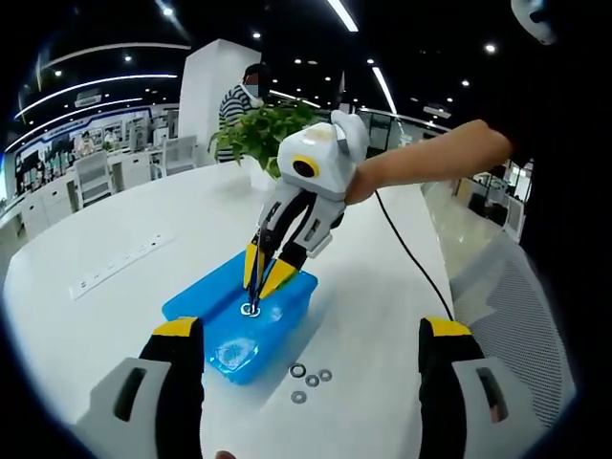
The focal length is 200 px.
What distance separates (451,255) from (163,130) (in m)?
4.685

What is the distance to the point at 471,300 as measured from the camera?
11.43 inches

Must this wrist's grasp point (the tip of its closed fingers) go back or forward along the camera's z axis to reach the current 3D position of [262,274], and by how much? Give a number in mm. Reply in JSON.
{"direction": "forward", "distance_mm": 89}

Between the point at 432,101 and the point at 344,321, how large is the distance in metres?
5.894

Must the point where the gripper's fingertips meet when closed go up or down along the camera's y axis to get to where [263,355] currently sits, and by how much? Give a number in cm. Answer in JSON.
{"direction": "down", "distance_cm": 7.0}

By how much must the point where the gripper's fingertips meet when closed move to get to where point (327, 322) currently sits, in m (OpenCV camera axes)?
(0.021, 0.068, 0.141)

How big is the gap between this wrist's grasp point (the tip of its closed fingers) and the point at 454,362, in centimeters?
8.4

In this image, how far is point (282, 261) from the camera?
199mm

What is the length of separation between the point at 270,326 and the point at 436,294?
30.5cm

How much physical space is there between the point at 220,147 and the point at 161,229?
307 millimetres

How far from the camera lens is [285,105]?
612mm

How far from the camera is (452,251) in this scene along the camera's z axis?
2.214m

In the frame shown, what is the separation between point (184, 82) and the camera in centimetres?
229.3

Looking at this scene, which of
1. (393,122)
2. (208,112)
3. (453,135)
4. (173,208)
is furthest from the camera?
(393,122)

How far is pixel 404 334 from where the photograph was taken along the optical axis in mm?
240

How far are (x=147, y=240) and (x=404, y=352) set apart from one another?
53.3cm

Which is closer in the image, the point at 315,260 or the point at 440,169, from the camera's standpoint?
the point at 440,169

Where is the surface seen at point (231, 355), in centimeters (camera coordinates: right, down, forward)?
(-9.0, 14.4, 18.8)

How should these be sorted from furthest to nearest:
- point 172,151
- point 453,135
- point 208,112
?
1. point 208,112
2. point 172,151
3. point 453,135

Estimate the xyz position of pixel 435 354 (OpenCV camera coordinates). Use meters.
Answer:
(0.052, 0.052, 0.060)

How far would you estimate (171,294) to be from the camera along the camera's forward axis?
0.248 metres

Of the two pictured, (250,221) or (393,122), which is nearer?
(250,221)

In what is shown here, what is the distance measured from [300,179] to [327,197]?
3.4cm

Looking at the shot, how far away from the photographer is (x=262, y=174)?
2.244ft

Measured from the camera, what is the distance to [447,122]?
14.515 ft

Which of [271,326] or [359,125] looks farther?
[271,326]

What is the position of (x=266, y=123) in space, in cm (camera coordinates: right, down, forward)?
(-14.0, -34.0, 57.1)
